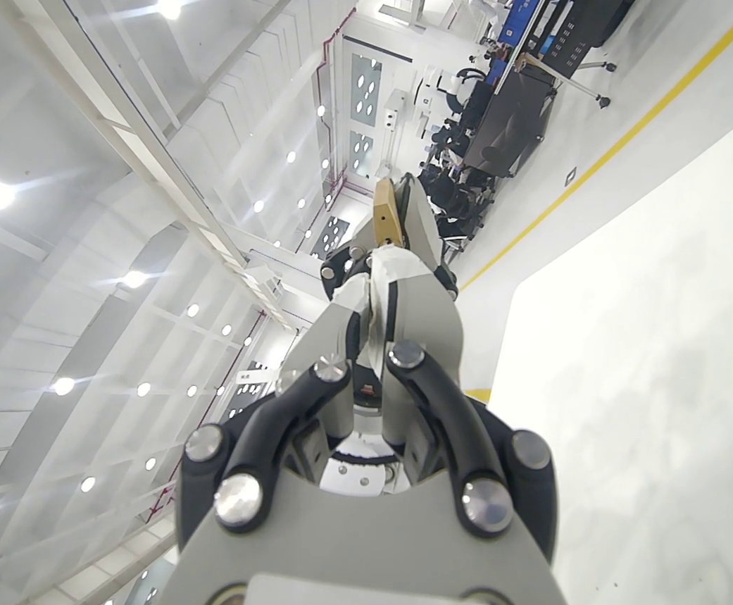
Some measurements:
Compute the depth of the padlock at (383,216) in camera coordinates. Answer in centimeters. 23.6 cm
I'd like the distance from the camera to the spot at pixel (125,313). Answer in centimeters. 413.4 cm
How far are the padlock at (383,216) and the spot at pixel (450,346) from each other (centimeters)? 14.5 cm
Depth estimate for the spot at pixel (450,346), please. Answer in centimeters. 11.4 cm
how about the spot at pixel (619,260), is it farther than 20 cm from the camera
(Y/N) Y
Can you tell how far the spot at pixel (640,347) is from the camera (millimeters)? 346 mm
